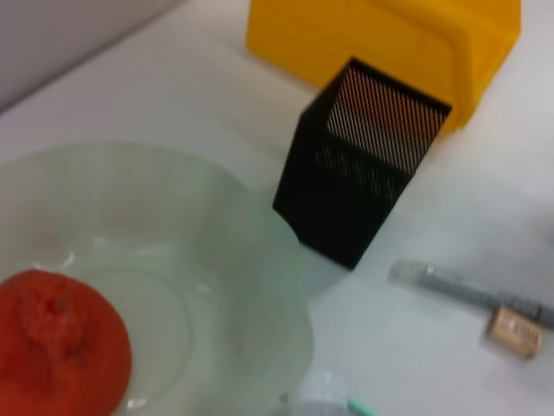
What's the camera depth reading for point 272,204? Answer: Roughly 36.5 centimetres
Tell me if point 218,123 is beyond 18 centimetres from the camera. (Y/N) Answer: Y
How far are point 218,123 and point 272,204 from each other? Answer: Roughly 10.8 centimetres
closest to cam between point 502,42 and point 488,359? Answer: Point 488,359
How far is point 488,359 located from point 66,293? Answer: Roughly 26.3 centimetres
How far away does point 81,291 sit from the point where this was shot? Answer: Roughly 27.0 centimetres
